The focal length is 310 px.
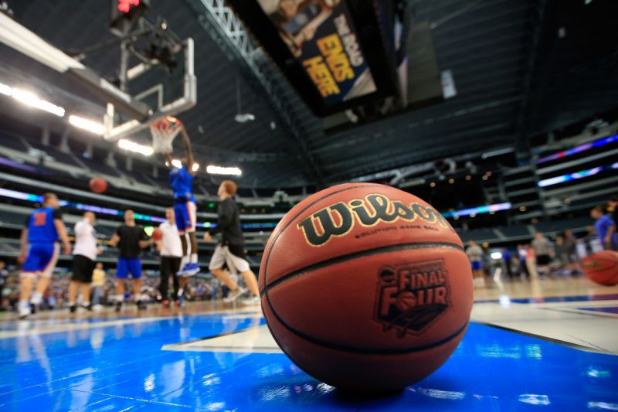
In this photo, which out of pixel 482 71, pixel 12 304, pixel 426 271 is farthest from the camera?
pixel 482 71

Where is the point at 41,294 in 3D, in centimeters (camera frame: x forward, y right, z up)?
(527, -448, -149)

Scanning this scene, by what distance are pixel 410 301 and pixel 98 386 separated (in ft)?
3.94

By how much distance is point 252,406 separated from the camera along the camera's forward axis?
0.88m

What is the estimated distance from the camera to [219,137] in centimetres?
2198

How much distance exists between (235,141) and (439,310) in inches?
918

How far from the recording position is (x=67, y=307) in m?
14.0

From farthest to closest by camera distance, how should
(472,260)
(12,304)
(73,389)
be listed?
(12,304) → (472,260) → (73,389)

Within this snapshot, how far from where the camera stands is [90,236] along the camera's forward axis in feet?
18.8

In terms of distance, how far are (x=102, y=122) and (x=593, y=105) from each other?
112ft

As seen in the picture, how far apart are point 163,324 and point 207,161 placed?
21796 mm

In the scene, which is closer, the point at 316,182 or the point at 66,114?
the point at 66,114

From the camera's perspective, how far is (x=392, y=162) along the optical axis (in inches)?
1109

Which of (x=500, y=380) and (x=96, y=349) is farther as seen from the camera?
(x=96, y=349)

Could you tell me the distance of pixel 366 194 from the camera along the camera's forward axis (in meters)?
1.09

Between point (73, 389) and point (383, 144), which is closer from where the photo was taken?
point (73, 389)

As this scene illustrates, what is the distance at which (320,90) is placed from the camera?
7809mm

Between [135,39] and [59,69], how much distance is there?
2.57 metres

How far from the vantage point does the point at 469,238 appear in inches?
1096

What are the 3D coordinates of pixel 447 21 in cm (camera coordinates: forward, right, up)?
(1445, 637, 848)

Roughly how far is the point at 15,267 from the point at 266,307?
82.2 ft

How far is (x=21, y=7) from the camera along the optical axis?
12414 millimetres

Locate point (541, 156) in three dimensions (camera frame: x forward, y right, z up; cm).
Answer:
(2756, 2039, 433)
